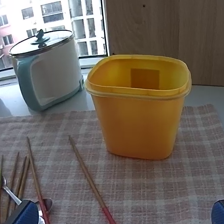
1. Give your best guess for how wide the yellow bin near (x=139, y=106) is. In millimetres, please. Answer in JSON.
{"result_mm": 120}
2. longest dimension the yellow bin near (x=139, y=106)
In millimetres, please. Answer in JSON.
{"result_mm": 173}
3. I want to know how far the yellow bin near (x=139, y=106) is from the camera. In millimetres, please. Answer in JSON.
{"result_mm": 257}
